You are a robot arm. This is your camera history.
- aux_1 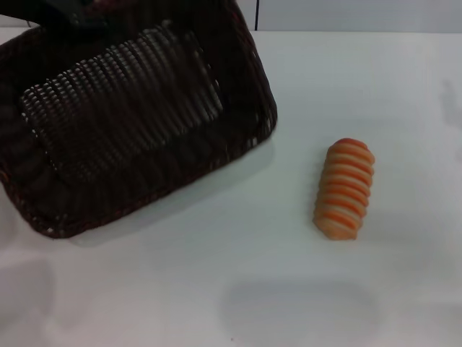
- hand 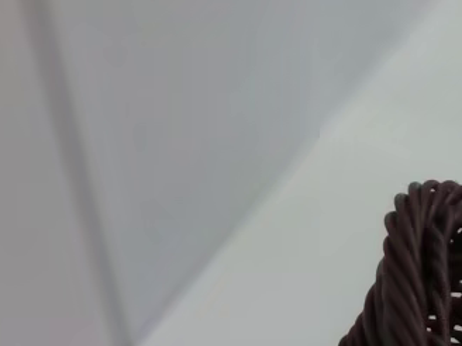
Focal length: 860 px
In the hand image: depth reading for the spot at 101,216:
51 cm.
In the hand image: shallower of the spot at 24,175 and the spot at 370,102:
The spot at 24,175.
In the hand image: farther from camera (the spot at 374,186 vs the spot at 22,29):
The spot at 374,186.
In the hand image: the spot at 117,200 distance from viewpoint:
52 cm.
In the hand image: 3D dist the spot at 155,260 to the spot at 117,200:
7 cm.
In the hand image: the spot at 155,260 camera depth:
57 cm.
